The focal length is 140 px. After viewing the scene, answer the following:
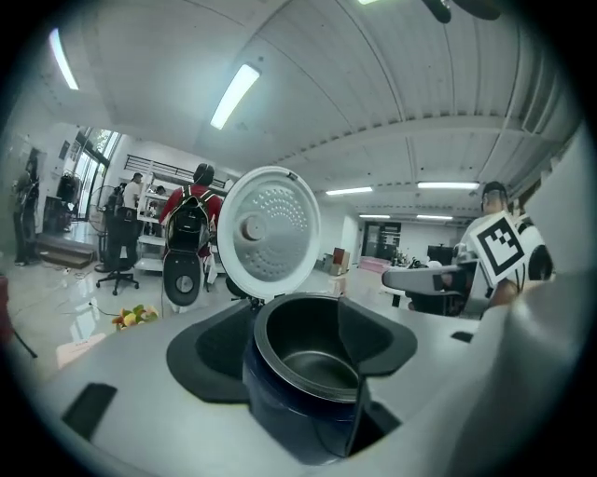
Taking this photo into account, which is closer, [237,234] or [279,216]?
[237,234]

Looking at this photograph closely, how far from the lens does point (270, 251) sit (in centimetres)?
27.7

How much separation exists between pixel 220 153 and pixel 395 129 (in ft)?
11.819

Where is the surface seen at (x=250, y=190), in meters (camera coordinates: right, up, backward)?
(-0.077, 0.073, -0.229)

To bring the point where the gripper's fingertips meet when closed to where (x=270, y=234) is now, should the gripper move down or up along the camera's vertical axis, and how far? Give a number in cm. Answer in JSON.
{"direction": "up", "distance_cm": 5.1}

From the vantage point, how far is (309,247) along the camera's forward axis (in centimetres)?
37.0

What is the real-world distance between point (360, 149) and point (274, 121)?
1594 mm

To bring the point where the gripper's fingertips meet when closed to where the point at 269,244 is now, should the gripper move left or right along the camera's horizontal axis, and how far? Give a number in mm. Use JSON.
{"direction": "left", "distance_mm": 61}

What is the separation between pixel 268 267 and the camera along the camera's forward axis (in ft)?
0.896

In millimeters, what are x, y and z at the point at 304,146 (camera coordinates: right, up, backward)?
(171, 1711, -2519)

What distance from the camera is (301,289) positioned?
3.080 m

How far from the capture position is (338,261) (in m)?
5.164

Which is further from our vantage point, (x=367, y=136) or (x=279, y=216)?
(x=367, y=136)

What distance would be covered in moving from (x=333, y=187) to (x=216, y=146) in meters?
3.514

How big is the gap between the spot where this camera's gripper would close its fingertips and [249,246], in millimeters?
162

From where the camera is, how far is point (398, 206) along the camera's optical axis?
182.76 inches

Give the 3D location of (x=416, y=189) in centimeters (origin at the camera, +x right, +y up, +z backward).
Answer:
(309.9, 112.4, -287.8)

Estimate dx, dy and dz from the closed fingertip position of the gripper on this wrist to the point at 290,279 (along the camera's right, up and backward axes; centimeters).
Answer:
(-2.0, -5.3, -20.1)

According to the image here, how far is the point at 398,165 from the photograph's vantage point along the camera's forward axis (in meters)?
2.366

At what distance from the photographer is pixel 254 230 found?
0.236 meters

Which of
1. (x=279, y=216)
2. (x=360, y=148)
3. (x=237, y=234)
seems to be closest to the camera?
(x=237, y=234)

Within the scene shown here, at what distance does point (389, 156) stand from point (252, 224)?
121.36 inches

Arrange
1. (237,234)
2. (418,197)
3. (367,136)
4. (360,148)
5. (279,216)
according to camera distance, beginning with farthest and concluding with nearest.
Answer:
(418,197)
(360,148)
(367,136)
(279,216)
(237,234)

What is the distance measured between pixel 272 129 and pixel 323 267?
4.859 meters

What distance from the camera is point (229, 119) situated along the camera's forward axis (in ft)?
6.100

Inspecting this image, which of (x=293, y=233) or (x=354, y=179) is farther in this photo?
(x=354, y=179)

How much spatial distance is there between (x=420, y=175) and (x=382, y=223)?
3385 millimetres
